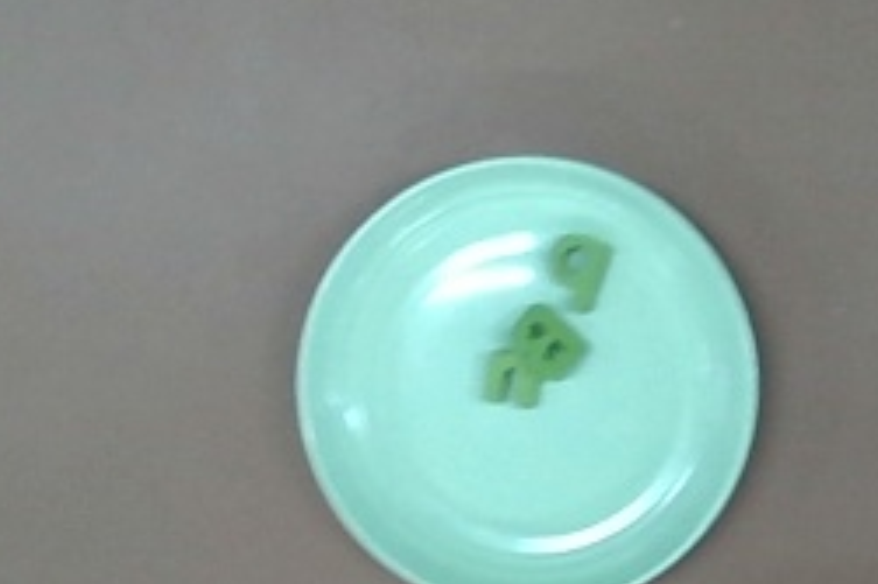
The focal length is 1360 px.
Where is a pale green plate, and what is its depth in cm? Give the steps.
Location: (599, 526)
Opposite edges: (295, 386), (760, 386)
Span in pixels = 760 - 295 = 465 px
True span ~ 20.3 cm
Distance = focal length * true span / span in pixels = 1360 * 20.3 / 465 = 59.4 cm
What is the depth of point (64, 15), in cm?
61.6
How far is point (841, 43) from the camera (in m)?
0.583
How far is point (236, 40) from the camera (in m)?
0.610
